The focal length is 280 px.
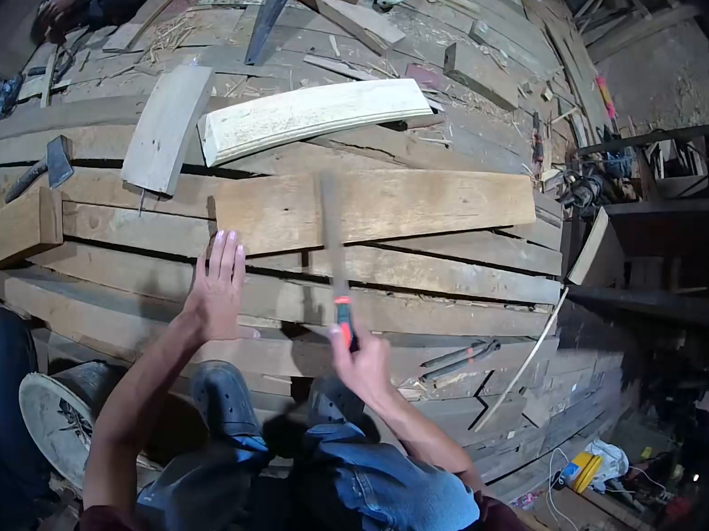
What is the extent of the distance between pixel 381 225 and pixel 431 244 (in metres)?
0.166

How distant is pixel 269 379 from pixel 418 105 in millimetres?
691

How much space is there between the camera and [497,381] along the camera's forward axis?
788 millimetres

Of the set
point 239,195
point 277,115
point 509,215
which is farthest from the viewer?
point 509,215

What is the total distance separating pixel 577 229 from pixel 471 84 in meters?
0.660

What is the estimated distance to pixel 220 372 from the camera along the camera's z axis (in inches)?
16.52

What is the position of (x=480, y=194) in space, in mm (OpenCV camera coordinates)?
(253, -140, 511)

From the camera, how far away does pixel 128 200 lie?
1.234 ft

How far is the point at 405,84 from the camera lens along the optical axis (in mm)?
520

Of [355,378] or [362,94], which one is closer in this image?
[355,378]

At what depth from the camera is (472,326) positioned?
613 mm

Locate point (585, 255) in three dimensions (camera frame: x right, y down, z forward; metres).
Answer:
(0.795, -0.030, 0.724)

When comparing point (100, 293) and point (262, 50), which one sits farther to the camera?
point (262, 50)

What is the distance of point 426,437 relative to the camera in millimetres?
336

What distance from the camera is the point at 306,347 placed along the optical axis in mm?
506

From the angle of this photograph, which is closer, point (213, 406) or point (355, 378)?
point (355, 378)

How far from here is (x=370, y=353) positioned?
0.359 meters

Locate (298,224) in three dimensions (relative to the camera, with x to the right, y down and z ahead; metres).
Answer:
(-0.083, -0.062, 0.412)

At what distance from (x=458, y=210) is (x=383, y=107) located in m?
0.251

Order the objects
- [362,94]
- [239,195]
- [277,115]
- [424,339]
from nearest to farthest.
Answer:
[239,195] → [277,115] → [362,94] → [424,339]

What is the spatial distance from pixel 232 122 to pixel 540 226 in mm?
812

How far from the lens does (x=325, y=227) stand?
16.34 inches

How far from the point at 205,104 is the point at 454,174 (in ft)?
1.608
